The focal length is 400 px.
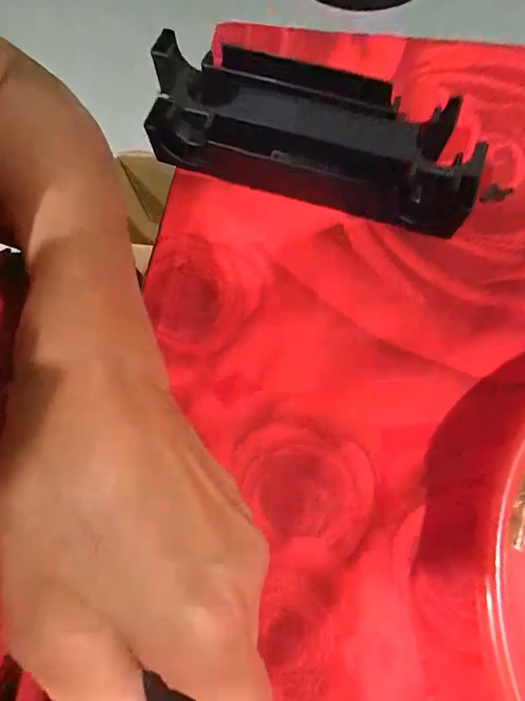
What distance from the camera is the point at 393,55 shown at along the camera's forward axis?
0.34 m

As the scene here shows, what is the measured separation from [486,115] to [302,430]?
0.24 m

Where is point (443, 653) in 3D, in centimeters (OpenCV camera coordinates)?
(8.0, 13.4, 17.8)

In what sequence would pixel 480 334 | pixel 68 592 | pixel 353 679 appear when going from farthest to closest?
1. pixel 480 334
2. pixel 353 679
3. pixel 68 592

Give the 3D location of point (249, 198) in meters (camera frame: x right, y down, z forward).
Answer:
(-0.008, -0.096, 0.255)

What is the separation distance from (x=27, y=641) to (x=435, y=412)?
191 millimetres

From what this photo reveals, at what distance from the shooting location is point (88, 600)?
105mm

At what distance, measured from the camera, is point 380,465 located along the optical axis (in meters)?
0.20

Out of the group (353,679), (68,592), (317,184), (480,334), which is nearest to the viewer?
(68,592)

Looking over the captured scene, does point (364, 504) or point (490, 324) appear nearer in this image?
point (364, 504)

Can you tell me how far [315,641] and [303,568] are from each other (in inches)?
1.18

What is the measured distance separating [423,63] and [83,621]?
0.36m

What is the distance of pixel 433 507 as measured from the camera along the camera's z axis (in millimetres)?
196

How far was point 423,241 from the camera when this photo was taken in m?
0.25

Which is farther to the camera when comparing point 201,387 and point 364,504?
point 201,387

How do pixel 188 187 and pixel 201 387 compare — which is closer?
pixel 201 387

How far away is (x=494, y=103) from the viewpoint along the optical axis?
0.888ft

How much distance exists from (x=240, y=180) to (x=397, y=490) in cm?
20.7

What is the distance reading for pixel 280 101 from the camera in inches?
10.09

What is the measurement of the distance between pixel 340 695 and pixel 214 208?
0.26m

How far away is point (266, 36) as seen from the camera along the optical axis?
12.76 inches

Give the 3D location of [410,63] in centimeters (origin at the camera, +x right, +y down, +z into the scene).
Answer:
(10.5, -20.5, 28.7)

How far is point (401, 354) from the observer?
0.22 m
